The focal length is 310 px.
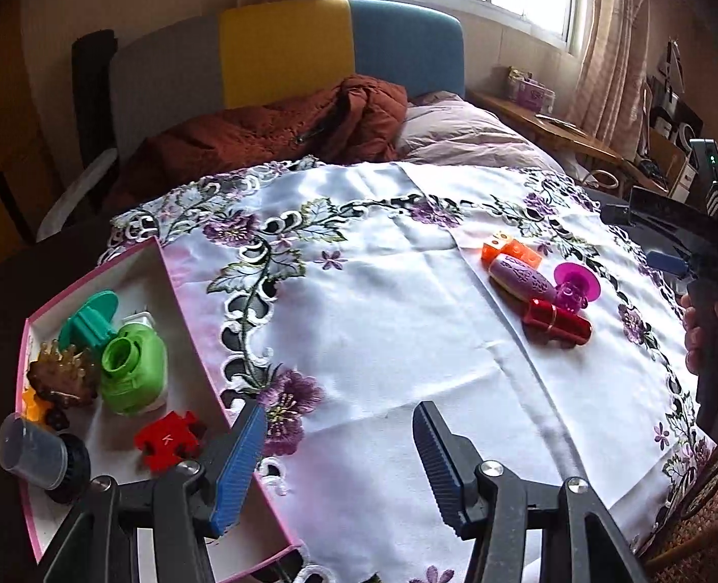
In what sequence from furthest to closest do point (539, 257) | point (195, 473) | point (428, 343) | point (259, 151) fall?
point (259, 151) → point (539, 257) → point (428, 343) → point (195, 473)

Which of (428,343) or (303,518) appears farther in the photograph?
(428,343)

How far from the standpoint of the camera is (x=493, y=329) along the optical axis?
245 millimetres

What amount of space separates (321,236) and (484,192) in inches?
10.45

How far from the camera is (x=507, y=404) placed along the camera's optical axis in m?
0.198

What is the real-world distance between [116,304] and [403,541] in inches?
11.53

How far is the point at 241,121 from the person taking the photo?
656mm

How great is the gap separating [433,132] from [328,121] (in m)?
0.230

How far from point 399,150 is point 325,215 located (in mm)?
386

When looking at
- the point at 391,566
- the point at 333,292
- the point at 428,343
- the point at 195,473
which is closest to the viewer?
the point at 195,473

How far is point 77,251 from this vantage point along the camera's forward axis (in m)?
0.305

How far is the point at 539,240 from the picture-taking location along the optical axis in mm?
353

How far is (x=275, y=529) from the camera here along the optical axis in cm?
13.0

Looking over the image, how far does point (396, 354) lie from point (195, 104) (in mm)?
904

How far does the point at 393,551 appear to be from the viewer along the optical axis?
0.418ft

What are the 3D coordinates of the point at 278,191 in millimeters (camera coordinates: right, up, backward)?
(-98, 127, -369)

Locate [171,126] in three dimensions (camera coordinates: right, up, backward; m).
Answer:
(-0.534, 0.507, -0.710)

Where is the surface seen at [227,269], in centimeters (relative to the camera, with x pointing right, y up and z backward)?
(-12.1, 2.2, -27.1)

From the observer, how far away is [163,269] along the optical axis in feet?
0.828

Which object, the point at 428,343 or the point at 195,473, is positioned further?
the point at 428,343

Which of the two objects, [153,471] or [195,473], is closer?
[195,473]

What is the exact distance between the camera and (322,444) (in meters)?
0.172

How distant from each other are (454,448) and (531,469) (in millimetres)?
139
